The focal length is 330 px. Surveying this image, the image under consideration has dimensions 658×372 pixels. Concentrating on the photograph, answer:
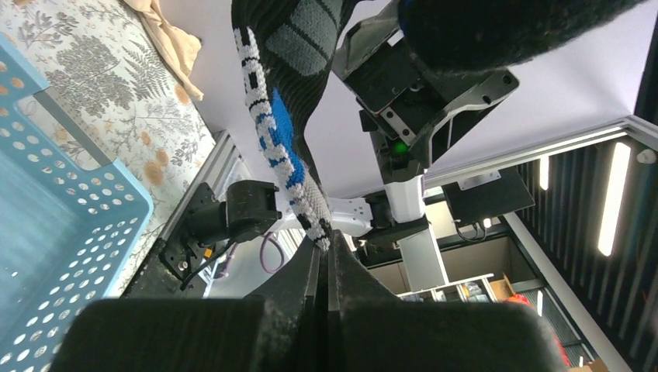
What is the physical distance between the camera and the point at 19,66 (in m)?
0.265

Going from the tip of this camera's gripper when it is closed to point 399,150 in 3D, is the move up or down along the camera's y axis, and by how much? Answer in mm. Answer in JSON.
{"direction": "up", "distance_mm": 65}

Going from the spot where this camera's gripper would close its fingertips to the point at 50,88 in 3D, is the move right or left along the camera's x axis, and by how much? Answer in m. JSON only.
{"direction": "left", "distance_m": 0.239}

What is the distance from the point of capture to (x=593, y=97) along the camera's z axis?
0.767 metres

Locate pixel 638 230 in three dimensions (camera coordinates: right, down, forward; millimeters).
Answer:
(2515, 334, 2689)

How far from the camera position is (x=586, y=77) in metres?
0.739

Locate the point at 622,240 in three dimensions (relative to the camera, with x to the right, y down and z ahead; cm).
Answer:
(255.7, 44.7, 288.5)

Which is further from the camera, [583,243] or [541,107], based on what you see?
[583,243]

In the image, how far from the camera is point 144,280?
1.407 ft

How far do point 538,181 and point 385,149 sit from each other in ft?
13.775

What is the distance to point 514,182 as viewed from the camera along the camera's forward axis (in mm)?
914

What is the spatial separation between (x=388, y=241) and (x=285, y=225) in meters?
0.211

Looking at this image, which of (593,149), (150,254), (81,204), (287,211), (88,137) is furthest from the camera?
(593,149)

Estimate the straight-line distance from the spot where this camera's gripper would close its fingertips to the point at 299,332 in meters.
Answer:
0.101

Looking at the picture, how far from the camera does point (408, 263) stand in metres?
1.113

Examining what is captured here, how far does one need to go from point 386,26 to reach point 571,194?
395.4 centimetres

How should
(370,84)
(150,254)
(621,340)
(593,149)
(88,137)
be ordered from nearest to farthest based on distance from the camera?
1. (370,84)
2. (88,137)
3. (150,254)
4. (593,149)
5. (621,340)

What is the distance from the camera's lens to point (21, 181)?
317 millimetres

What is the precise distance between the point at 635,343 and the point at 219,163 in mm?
4199

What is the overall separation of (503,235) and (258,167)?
4.421 m

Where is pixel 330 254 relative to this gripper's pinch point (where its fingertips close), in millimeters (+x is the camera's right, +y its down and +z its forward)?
(2, 2, -42)

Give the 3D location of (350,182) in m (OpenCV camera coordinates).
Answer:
(0.052, -0.019, 0.897)

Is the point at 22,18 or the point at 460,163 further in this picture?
the point at 460,163

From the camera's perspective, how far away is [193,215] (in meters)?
0.541

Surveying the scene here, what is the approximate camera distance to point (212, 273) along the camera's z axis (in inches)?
22.58

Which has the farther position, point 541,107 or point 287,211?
point 541,107

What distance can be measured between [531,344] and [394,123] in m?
0.273
